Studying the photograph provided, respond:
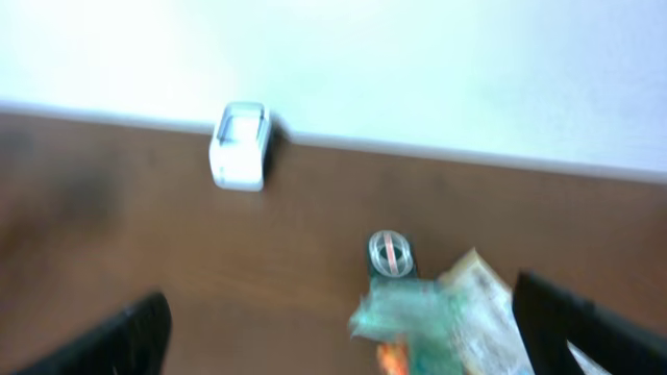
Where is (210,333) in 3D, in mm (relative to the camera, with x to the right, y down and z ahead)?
(-144, 177, 403)

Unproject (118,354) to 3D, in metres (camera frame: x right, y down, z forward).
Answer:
(-0.046, 0.036, 0.072)

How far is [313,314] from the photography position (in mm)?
421

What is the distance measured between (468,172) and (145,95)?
63.6cm

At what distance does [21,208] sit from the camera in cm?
53.7

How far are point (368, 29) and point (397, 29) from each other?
4.4cm

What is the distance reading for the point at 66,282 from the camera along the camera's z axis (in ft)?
1.471

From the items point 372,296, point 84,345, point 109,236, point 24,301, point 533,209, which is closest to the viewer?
point 84,345

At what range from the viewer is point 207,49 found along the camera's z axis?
22.72 inches

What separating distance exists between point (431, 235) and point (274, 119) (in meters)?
0.362

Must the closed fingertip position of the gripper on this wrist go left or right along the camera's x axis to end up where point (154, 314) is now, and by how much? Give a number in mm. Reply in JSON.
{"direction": "left", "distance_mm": 45}

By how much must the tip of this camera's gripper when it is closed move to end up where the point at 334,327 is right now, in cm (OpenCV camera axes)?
(0.4, 13.7, 31.5)

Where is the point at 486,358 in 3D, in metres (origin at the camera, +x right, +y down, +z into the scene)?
(0.161, 0.178, 0.346)

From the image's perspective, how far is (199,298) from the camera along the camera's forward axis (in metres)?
0.434

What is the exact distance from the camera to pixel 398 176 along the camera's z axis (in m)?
0.595

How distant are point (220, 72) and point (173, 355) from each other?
1.492 ft

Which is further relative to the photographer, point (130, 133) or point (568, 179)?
point (130, 133)

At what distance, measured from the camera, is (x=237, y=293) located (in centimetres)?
44.0

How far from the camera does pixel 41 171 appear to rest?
23.58 inches

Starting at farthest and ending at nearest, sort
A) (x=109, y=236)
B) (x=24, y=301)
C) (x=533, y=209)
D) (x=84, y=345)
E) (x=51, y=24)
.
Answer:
(x=51, y=24), (x=533, y=209), (x=109, y=236), (x=24, y=301), (x=84, y=345)

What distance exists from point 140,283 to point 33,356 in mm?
125

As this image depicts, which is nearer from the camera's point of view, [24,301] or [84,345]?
[84,345]

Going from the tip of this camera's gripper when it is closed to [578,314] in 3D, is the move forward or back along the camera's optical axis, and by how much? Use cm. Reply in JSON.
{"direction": "back", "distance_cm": 2.4}

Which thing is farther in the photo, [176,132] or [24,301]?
[176,132]

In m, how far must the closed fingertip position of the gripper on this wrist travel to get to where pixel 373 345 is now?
0.340

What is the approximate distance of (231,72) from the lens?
0.599 meters

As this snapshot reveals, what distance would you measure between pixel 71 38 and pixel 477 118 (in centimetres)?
73.9
